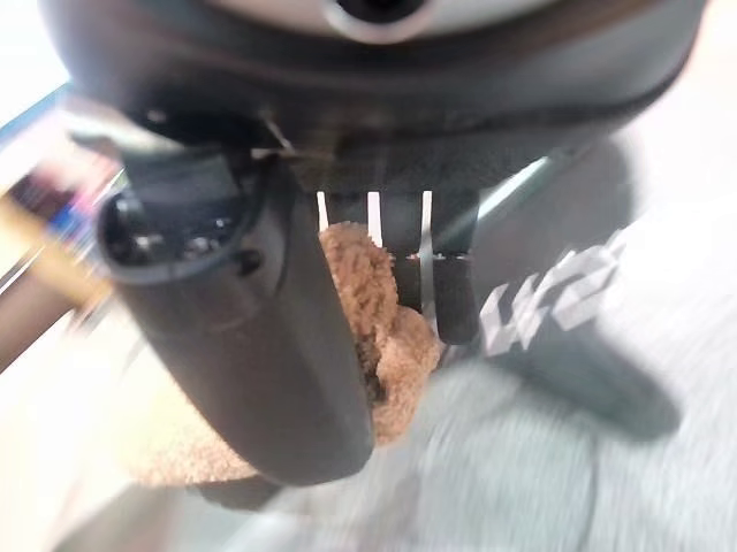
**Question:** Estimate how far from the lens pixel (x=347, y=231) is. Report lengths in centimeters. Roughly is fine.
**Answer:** 10 centimeters

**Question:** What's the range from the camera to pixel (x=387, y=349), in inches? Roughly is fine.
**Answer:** 4 inches

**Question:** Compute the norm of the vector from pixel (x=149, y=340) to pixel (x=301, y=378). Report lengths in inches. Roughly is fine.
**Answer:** 1 inch

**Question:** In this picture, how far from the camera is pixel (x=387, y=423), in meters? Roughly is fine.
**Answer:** 0.09 meters

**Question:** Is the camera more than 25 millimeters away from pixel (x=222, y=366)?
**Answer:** Yes

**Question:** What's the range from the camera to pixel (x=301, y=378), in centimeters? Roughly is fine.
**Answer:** 7 centimeters

